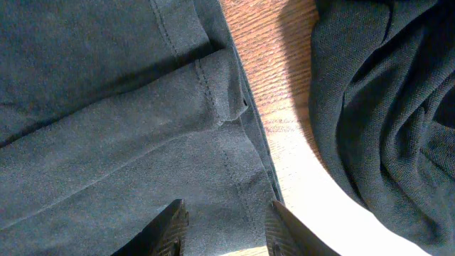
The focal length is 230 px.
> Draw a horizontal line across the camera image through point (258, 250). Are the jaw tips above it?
yes
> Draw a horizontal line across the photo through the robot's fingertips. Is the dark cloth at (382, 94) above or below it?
above
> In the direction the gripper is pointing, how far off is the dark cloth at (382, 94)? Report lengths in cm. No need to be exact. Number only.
5
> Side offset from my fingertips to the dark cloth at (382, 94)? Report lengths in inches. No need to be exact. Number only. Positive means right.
3
